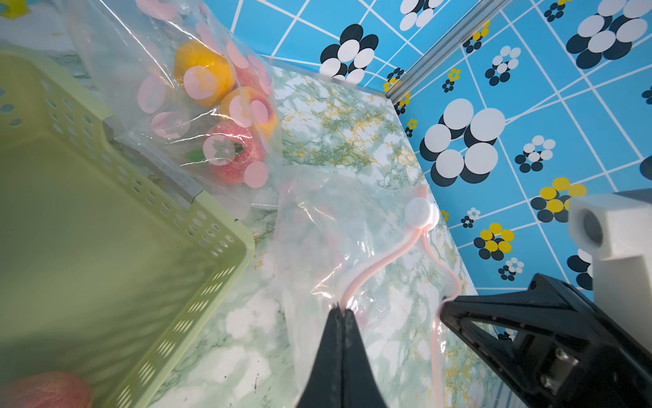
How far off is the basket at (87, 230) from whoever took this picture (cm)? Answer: 20.1
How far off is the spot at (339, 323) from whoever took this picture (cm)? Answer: 8.3
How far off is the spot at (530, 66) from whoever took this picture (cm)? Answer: 51.9
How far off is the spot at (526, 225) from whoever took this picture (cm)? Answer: 55.6
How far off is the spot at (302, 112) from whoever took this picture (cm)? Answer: 44.0
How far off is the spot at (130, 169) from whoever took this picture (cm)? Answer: 20.1
